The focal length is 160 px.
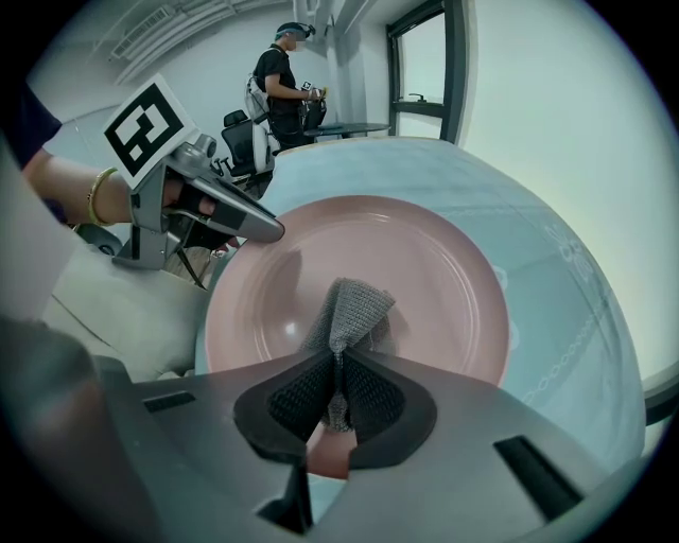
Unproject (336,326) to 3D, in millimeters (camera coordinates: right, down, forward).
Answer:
(-1, 40, 109)

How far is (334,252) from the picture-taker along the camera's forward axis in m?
0.184

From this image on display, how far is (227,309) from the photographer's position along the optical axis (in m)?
0.128

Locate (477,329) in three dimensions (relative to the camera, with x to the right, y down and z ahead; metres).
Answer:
(0.113, 0.049, 0.101)

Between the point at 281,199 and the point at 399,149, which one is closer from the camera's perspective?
the point at 281,199

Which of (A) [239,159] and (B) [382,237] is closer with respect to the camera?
(B) [382,237]

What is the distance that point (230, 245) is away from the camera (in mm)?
177

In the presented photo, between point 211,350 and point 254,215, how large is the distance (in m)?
0.124

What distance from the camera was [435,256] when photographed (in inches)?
6.16

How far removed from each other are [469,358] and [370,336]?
0.263ft

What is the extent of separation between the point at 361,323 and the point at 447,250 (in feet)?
0.401

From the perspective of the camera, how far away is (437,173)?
306mm

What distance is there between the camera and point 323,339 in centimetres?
11.4

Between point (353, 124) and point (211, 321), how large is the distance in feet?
6.272

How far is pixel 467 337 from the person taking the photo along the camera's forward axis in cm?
10.3

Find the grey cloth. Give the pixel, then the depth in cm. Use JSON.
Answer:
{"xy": [350, 309], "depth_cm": 11.3}

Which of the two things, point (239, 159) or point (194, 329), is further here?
point (239, 159)

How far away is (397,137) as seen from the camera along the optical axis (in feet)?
1.893
